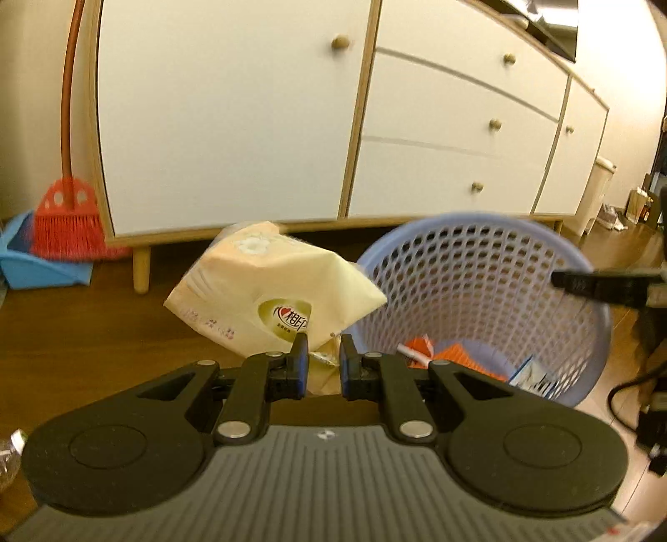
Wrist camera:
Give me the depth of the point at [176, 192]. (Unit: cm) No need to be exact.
39 centimetres
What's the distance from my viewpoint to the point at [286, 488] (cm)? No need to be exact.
4 centimetres
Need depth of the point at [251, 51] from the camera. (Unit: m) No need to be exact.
0.32 metres
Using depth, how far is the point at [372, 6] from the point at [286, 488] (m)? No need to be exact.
0.50 metres
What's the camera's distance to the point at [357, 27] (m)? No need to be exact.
0.34 metres
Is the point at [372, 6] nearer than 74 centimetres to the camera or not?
Yes
